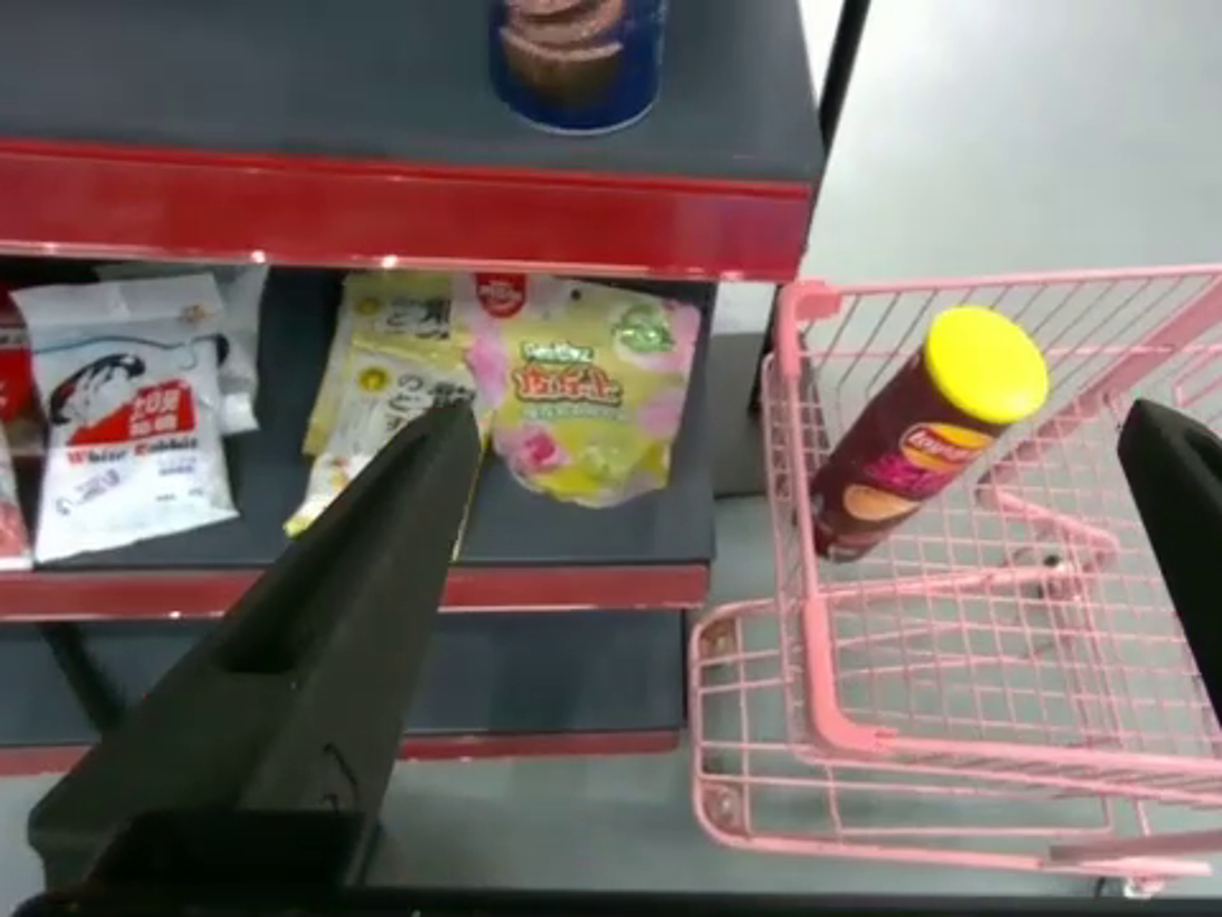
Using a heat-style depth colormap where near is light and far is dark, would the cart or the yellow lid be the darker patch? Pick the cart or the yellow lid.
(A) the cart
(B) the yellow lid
A

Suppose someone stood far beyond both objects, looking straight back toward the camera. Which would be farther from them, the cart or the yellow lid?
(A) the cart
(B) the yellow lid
B

